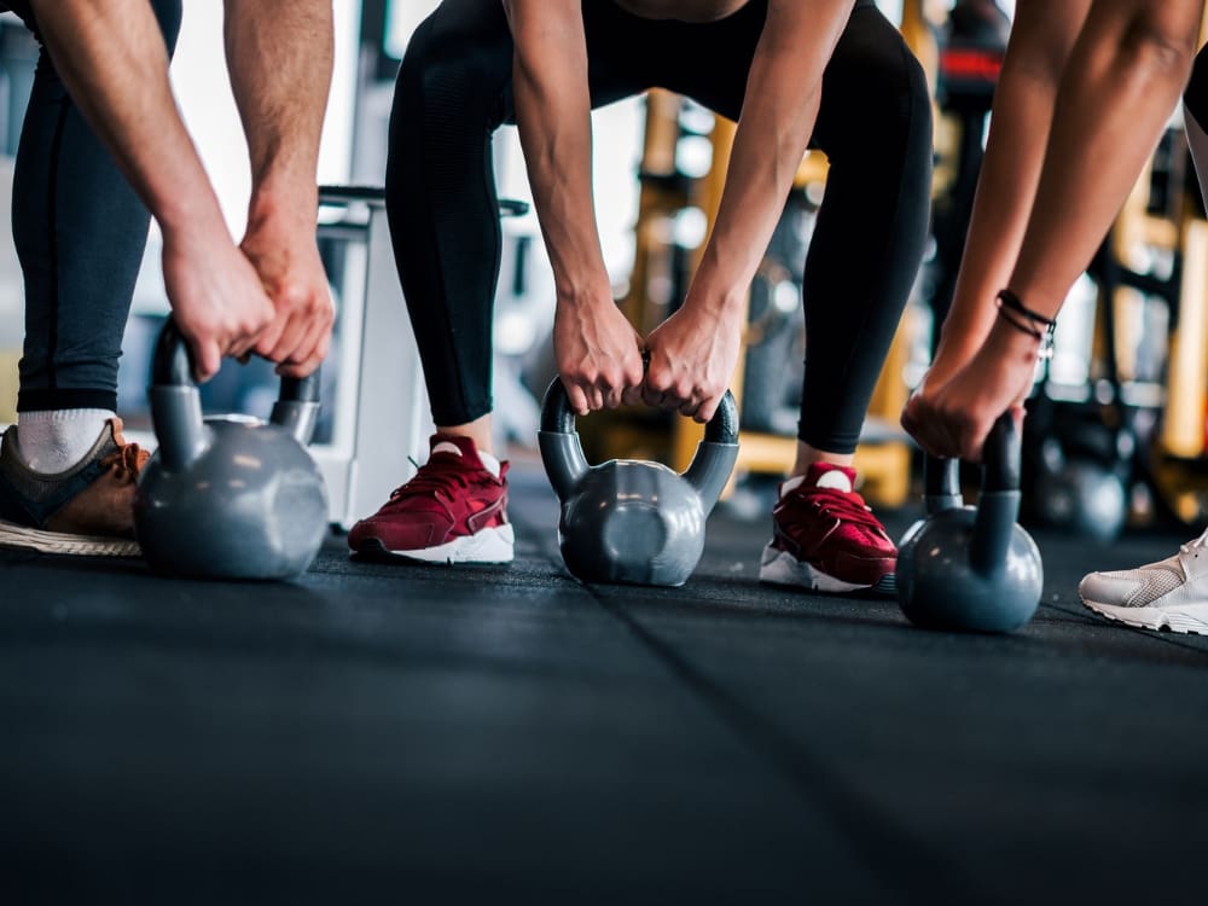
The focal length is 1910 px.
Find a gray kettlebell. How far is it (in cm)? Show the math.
Pixel: (228, 480)
Opposite edges: (166, 325), (267, 576)
Span in pixels = sqrt((267 - 166)^2 + (576 - 325)^2) = 271 px
Physical span: about 21.1 cm
Distance = focal length * physical span / span in pixels = 1910 * 21.1 / 271 = 148.7 cm
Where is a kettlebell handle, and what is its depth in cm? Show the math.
Pixel: (576, 464)
Opposite edges: (538, 440), (736, 457)
Span in pixels = sqrt((736 - 538)^2 + (457 - 440)^2) = 199 px
Physical span: about 17.8 cm
Distance = focal length * physical span / span in pixels = 1910 * 17.8 / 199 = 170.8 cm
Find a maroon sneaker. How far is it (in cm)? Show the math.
Pixel: (443, 511)
Opposite edges: (348, 545), (506, 488)
Span in pixels = sqrt((506 - 348)^2 + (545 - 488)^2) = 168 px
Physical span: about 15.9 cm
Distance = focal length * physical span / span in pixels = 1910 * 15.9 / 168 = 180.8 cm
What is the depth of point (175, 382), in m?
1.448
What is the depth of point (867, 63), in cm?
182.1
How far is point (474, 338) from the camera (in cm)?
184.4
